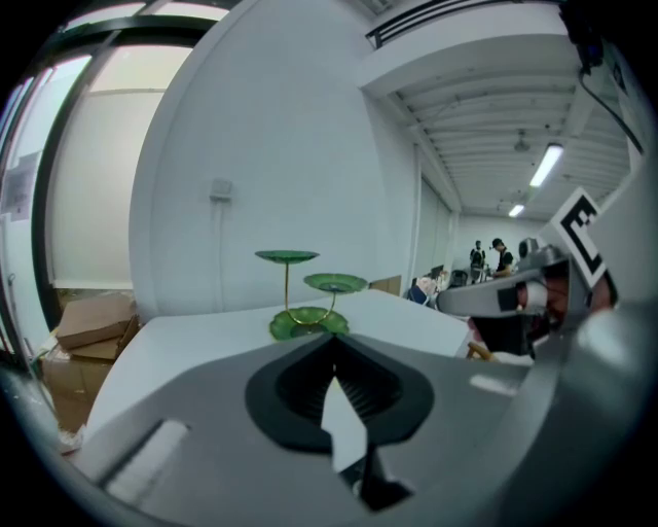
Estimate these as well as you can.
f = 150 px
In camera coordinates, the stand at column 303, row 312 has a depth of 21.7 inches.
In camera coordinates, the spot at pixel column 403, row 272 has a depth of 68.2 inches.
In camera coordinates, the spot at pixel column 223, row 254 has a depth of 22.8 inches.
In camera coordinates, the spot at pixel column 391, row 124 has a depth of 49.4 inches.
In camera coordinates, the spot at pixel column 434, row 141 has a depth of 68.4 inches.
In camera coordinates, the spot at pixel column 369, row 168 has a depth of 43.3 inches.
